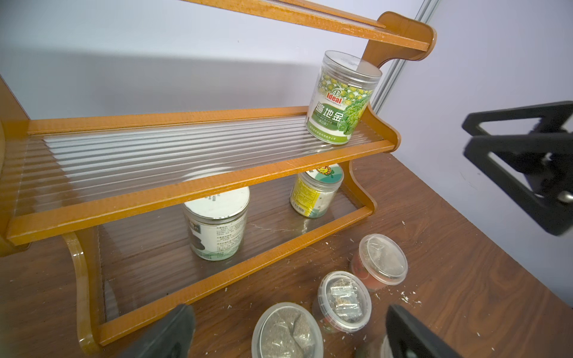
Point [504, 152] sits 15 cm from the camera.
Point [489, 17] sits 47 cm from the camera.
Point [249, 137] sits 28 cm from the camera.
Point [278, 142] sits 29 cm from the camera.
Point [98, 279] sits 25 cm from the camera.
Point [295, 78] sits 54 cm from the camera.
